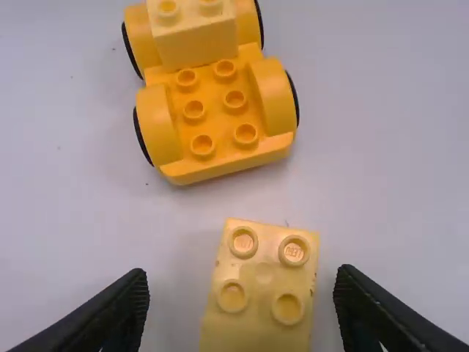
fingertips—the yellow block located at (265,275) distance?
1.0 cm.
